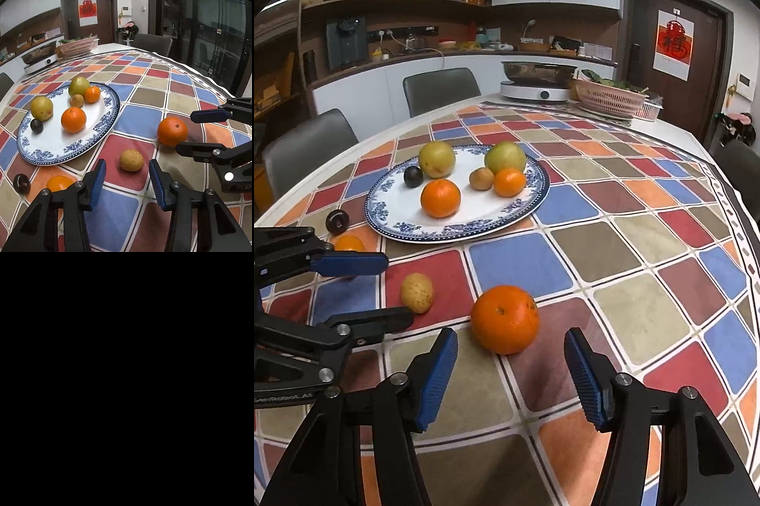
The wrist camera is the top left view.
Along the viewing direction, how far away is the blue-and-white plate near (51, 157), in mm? Roughly 132 mm.
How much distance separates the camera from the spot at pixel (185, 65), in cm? That's 42.3 cm.
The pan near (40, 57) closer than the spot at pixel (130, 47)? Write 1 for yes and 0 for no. 1
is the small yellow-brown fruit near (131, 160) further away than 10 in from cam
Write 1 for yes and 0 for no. 0
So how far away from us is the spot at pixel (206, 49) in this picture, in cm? Somewhere near 87.7 cm.
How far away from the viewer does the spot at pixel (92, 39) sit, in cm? It's roughly 55.6 cm from the lens.
